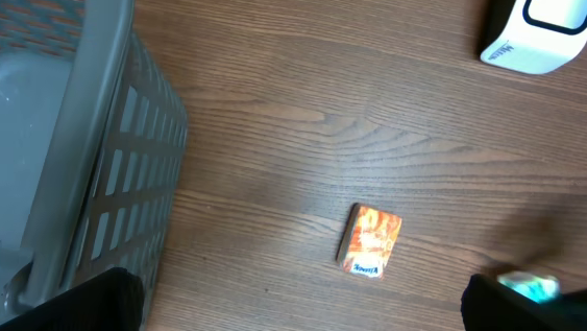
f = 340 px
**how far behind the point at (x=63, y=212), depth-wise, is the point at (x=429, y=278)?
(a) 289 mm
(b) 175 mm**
a

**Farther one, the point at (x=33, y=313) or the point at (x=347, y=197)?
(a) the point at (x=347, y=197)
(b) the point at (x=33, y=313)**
a

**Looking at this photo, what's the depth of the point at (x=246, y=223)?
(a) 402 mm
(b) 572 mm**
a

